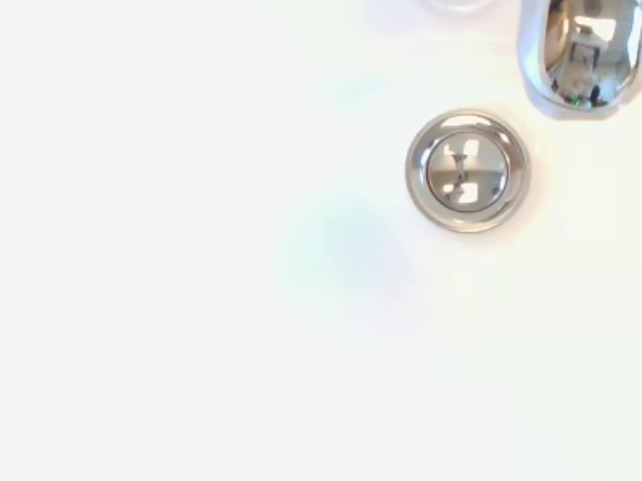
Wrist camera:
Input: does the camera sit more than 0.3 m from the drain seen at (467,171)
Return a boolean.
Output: True
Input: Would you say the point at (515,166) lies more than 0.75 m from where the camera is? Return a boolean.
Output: False
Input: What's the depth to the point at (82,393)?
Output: ~0.470 m.
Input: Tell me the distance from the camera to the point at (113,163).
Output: ~0.482 m.
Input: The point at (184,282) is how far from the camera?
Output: ~0.474 m.
